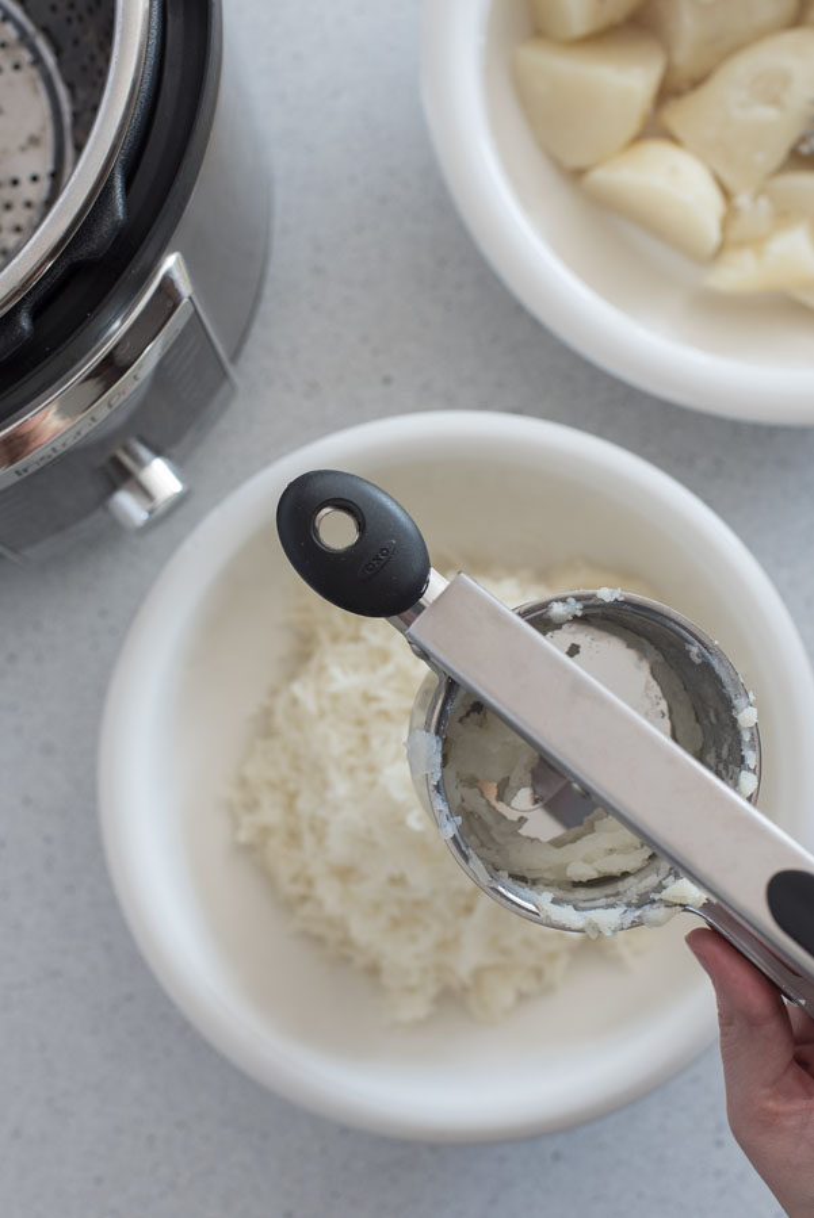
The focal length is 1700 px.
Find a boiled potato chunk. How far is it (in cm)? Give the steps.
Position in the image: (588, 92)
Edges: (531, 123), (662, 52)
Span in the image = sqrt((662 - 531)^2 + (123 - 52)^2) = 149 px
Actual span ≈ 5.2 cm
Depth = focal length * actual span / span in the image = 1700 * 5.2 / 149 = 59.3 cm
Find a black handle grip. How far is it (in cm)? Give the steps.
Position in the image: (366, 558)
Edges: (289, 485), (417, 600)
Span in the image = sqrt((417 - 289)^2 + (600 - 485)^2) = 172 px
Actual span ≈ 4.7 cm
Depth = focal length * actual span / span in the image = 1700 * 4.7 / 172 = 46.5 cm
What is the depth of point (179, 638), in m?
0.565
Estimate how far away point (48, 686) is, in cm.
62.4
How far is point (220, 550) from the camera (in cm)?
56.1
